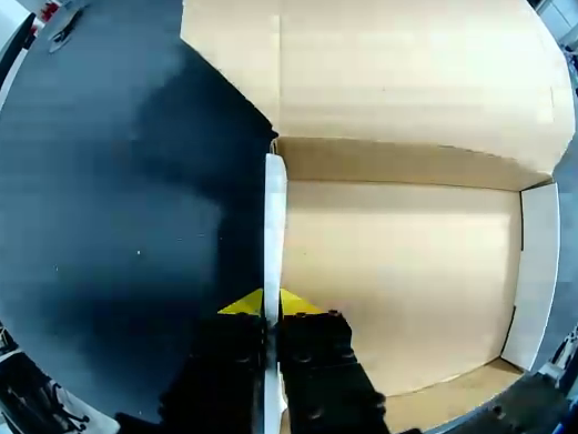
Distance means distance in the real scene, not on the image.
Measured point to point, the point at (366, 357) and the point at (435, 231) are 3 inches apart.
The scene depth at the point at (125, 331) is 4 inches.
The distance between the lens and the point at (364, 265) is 4 inches.
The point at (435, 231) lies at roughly 4 inches from the camera.
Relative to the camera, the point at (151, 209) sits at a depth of 5 inches.
